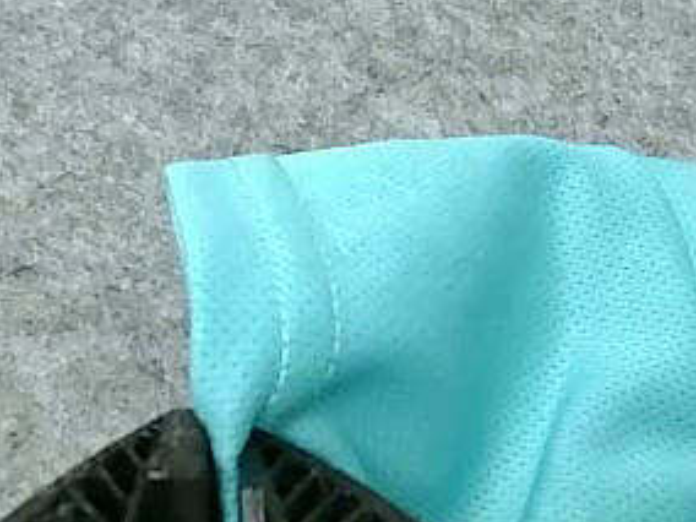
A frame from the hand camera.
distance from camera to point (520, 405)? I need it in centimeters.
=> Somewhere near 15.2 cm.
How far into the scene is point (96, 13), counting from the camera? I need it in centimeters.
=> I'd say 21.6 cm.
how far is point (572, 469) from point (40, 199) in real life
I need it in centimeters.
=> approx 10.0 cm
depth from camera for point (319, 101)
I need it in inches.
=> About 8.2 in from the camera.
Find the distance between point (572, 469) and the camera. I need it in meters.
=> The camera is 0.147 m from point (572, 469).
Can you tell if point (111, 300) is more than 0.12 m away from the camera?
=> yes
